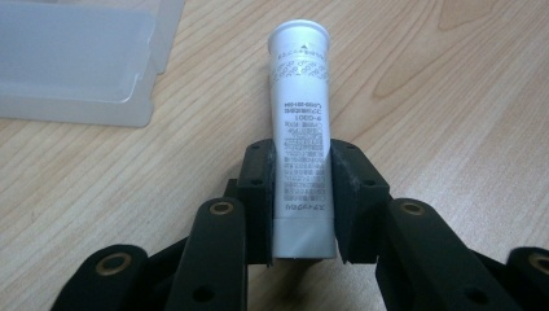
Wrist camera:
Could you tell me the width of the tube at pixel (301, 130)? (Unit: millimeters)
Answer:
18 mm
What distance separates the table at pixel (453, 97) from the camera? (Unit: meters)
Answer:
0.130 m
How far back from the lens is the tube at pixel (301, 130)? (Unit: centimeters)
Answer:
9.3 cm
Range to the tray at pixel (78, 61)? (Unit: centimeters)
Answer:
10.5 cm
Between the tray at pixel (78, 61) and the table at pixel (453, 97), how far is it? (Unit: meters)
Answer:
0.160 m
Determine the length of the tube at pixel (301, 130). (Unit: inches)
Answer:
3.1 in
